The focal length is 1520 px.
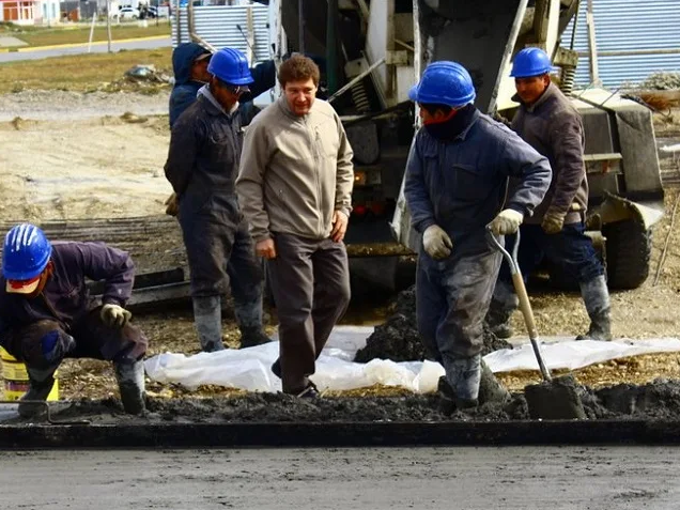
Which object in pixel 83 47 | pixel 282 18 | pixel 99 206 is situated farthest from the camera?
pixel 83 47

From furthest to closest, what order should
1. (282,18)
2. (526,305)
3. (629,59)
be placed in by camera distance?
1. (629,59)
2. (282,18)
3. (526,305)

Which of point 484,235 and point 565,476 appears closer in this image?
point 565,476

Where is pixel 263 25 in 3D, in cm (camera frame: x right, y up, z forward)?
(-139, 419, 2767)

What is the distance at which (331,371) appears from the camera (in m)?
8.47

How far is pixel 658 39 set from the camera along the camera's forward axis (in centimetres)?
2773

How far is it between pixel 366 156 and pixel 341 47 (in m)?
0.89

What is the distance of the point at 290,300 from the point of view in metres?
7.75

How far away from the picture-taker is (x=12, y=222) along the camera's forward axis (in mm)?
15799

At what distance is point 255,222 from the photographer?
7.67 metres

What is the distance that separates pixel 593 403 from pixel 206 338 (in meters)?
2.93

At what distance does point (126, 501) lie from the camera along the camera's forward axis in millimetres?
5799

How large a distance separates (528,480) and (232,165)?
3666 millimetres

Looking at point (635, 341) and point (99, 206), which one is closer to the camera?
point (635, 341)

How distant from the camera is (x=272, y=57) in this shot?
37.1ft

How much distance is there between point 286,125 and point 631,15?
823 inches

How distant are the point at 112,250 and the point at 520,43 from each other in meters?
3.81

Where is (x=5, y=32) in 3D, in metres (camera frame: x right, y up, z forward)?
(-17.34, 11.55, 78.10)

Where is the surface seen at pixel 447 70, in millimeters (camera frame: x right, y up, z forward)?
(497, 856, 7062)

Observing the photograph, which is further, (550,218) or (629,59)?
(629,59)

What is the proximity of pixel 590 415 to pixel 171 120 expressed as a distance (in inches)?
156

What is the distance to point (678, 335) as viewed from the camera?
9.77 m

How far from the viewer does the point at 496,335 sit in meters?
9.35
